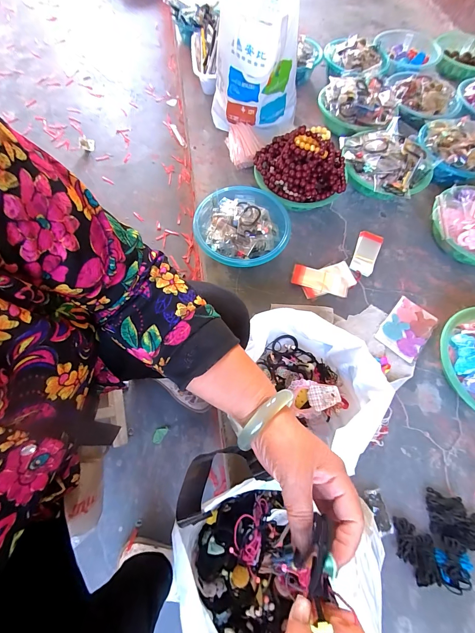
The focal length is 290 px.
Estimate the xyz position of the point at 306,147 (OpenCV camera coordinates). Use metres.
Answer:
(0.162, -0.401, 0.670)

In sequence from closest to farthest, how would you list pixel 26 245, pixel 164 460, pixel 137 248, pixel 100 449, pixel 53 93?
pixel 26 245
pixel 137 248
pixel 100 449
pixel 164 460
pixel 53 93

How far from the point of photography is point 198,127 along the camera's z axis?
0.94 meters

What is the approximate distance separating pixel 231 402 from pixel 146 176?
108.2 cm

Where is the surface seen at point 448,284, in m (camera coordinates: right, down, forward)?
(0.519, -0.082, 0.727)

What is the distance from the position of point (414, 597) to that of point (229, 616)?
1.042 ft

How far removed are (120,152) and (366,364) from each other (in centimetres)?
120.8

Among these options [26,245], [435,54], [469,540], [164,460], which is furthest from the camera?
[435,54]

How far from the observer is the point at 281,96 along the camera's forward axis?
0.79 m

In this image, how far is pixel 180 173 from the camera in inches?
42.98

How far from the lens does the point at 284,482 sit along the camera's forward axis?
9.74 inches

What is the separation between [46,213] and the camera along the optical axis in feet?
0.66

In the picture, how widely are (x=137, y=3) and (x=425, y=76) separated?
1915 mm

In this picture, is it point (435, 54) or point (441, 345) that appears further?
point (435, 54)

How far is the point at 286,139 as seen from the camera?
70.6 cm

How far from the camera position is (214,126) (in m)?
0.91

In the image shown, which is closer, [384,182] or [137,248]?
[137,248]

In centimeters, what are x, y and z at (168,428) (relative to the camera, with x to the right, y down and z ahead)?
(-17.6, 28.1, 73.7)

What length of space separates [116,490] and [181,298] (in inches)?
24.27

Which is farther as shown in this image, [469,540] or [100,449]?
[469,540]

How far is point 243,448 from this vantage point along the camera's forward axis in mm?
295

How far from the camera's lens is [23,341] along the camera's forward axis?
0.699ft

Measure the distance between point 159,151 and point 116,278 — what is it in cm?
109.4
